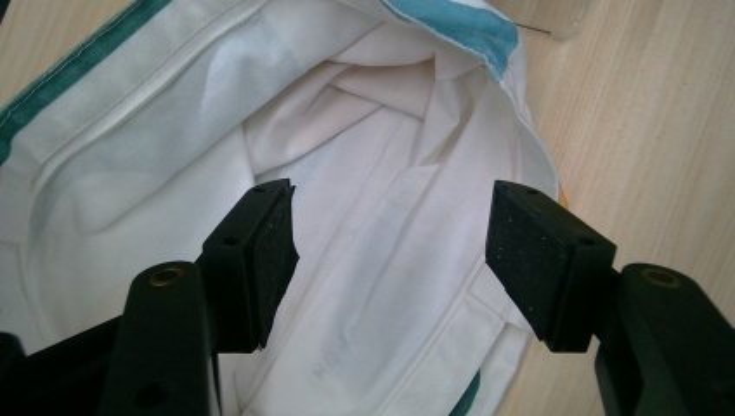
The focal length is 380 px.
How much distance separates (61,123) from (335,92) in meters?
0.145

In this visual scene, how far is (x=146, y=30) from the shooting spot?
17.3cm

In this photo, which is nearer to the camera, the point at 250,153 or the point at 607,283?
the point at 607,283

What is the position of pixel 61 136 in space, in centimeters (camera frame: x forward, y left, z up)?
(17.0, 13.9, 3.2)

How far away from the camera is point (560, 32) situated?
0.233 m

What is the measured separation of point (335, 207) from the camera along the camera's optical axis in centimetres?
24.4

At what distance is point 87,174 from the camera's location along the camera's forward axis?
19.0cm

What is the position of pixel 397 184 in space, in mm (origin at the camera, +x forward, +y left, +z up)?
(229, -20, 14)

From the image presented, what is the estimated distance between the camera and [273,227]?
0.090m

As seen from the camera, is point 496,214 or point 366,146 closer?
point 496,214

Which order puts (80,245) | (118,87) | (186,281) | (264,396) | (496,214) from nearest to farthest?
(186,281), (496,214), (118,87), (80,245), (264,396)

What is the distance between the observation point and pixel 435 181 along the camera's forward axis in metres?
0.212

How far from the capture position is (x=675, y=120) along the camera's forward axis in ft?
0.710

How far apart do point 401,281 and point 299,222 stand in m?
0.078

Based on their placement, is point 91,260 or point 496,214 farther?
point 91,260

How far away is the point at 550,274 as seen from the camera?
80 mm

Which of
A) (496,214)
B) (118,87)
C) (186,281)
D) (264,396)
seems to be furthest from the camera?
(264,396)

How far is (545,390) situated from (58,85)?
11.37 inches

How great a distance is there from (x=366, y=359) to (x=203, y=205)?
0.455 ft

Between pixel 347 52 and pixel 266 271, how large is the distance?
0.171 m

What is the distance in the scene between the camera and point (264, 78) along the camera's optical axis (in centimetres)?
21.1

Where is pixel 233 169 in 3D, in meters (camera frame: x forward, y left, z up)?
(0.235, 0.083, 0.024)

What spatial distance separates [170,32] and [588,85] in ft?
0.769
